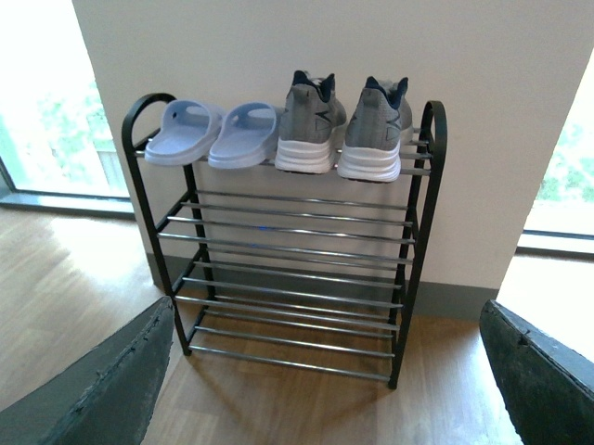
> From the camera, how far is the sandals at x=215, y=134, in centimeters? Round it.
59 centimeters
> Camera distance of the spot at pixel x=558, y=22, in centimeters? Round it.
54 centimeters
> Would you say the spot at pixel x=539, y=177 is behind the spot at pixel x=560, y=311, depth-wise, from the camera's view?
Nope
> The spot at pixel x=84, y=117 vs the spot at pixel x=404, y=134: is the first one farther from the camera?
Yep
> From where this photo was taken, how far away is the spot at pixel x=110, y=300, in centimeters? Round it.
102 centimeters
